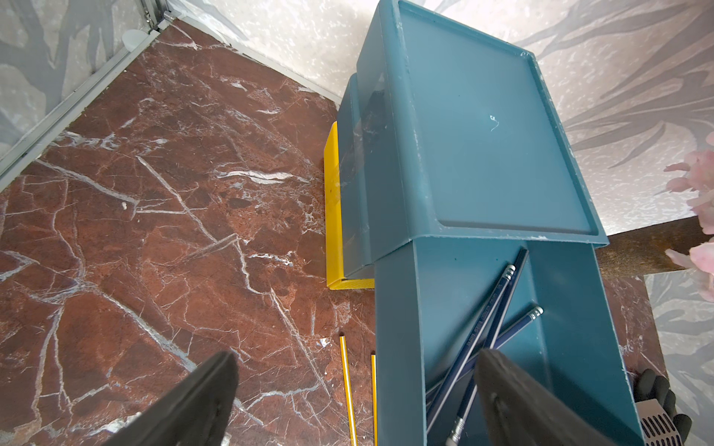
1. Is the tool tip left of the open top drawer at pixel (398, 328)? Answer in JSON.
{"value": true}
